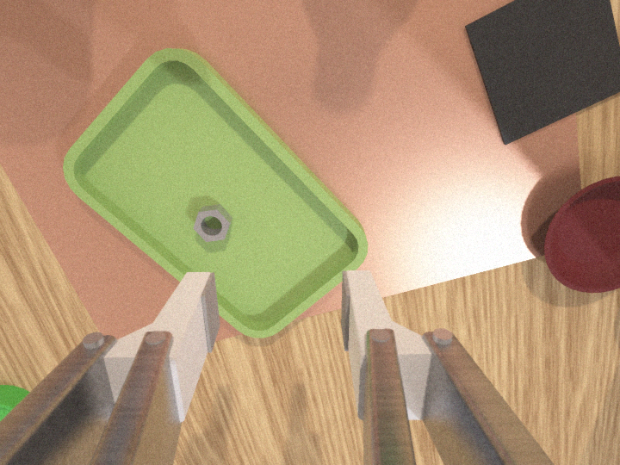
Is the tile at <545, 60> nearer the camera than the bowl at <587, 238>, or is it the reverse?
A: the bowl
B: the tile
B: the tile
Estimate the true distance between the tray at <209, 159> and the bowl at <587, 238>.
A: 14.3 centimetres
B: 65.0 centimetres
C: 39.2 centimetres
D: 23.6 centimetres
D: 23.6 centimetres
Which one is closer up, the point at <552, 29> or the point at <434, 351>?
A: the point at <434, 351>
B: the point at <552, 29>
A: the point at <434, 351>
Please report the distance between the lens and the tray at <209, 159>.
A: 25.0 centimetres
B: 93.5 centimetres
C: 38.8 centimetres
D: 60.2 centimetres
A: 25.0 centimetres
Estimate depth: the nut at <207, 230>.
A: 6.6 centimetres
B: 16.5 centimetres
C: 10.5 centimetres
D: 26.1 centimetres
D: 26.1 centimetres
